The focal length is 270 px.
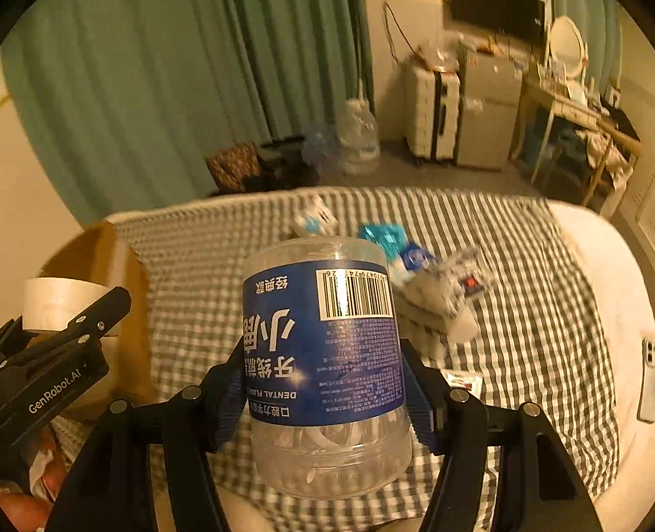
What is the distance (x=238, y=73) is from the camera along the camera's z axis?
140.1cm

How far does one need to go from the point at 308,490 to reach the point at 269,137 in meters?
2.15

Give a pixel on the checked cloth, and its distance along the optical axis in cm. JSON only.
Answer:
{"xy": [519, 328], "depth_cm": 27.5}

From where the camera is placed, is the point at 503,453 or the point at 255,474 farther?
the point at 255,474

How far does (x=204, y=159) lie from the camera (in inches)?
51.28

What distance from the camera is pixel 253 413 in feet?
0.28

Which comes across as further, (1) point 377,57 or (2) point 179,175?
(1) point 377,57

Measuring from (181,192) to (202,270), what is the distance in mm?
901

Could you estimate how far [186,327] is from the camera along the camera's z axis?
340 mm

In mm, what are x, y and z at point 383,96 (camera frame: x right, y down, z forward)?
(386, -1164, 1519)

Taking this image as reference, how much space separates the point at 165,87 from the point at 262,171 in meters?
0.81

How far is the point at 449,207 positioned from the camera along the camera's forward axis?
40.1cm

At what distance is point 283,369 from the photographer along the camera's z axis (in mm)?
82

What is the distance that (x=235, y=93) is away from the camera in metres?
1.45

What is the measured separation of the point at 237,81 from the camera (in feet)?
4.70

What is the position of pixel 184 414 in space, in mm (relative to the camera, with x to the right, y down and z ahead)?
(-43, 45, 63)

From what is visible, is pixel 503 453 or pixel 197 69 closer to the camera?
pixel 503 453

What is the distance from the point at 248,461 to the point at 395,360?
0.25 m
